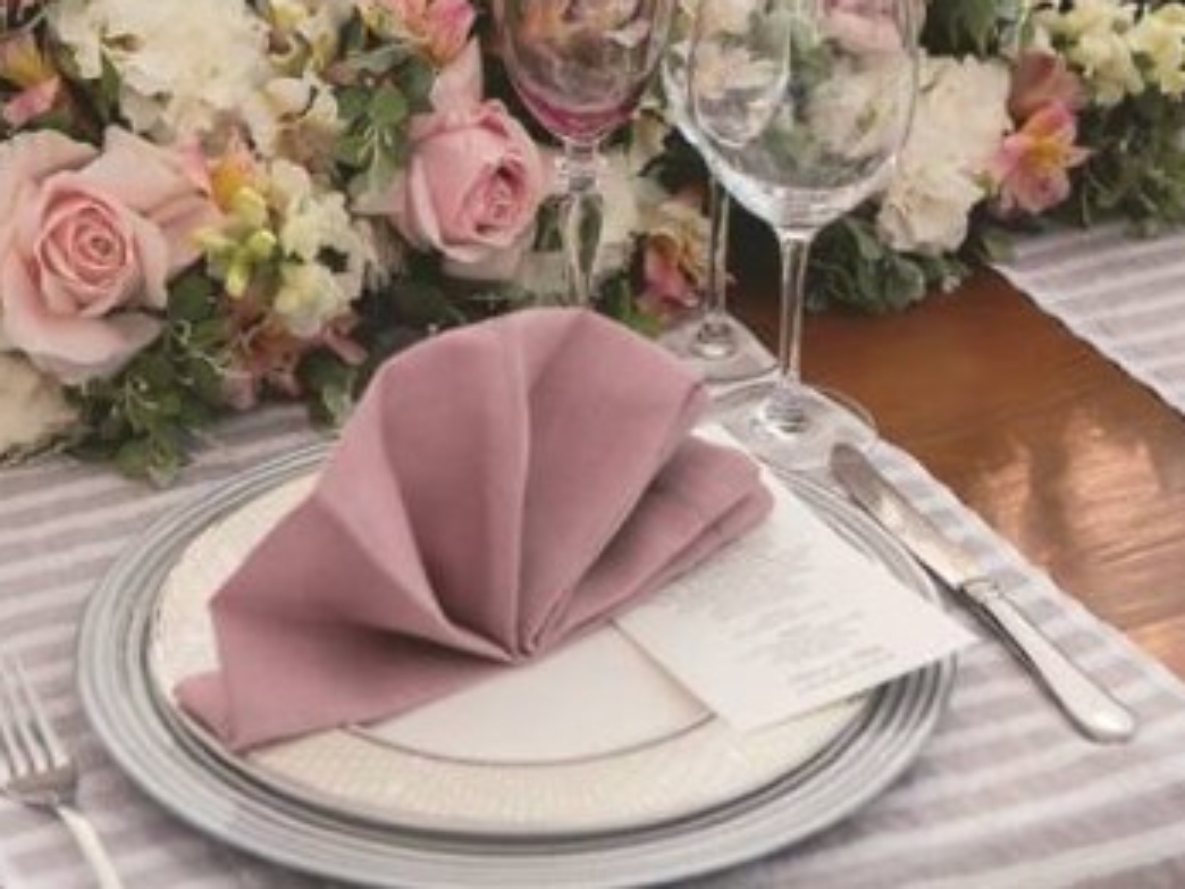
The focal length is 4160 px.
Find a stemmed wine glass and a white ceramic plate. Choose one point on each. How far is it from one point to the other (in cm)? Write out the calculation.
Stemmed wine glass: pixel (798, 114), depth ≈ 163.8 cm
White ceramic plate: pixel (498, 727), depth ≈ 147.6 cm
Difference across the image ≈ 24.8 cm
Depth difference = 163.8 - 147.6 = 16.2 cm
Distance = √(difference across the image² + depth difference²) = √(24.8² + 16.2²) = 29.6 cm
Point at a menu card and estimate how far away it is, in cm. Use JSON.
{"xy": [788, 621], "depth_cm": 153.8}
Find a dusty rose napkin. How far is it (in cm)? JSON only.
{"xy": [471, 522], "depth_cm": 152.6}
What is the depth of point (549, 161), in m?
1.77
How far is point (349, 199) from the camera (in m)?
1.73
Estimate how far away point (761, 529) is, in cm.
159.7
